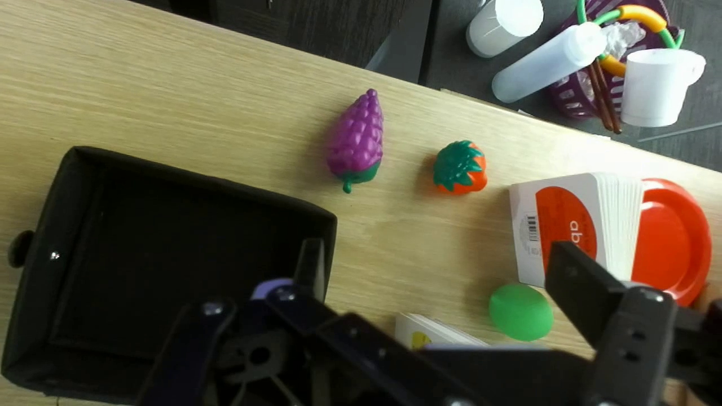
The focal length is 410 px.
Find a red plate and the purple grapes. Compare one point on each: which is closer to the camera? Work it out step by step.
Red plate: at (674, 239), depth ≈ 43.7 cm
Purple grapes: at (360, 138), depth ≈ 30.7 cm
Depths: 30.7 < 43.7
Answer: purple grapes
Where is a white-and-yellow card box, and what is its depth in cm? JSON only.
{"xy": [431, 332], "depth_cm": 29.3}
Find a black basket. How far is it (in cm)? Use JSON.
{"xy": [170, 243], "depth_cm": 30.5}
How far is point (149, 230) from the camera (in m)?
0.301
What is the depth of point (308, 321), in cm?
10.2
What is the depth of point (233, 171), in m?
0.325
